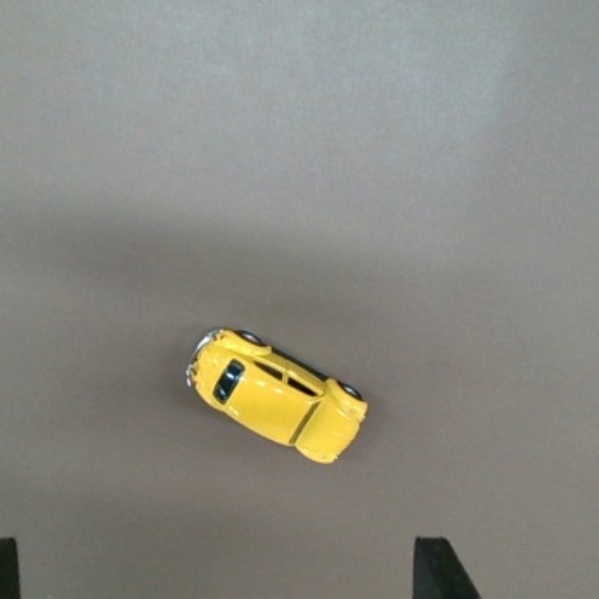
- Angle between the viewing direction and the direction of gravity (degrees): 14
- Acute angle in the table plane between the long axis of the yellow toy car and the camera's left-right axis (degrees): 33
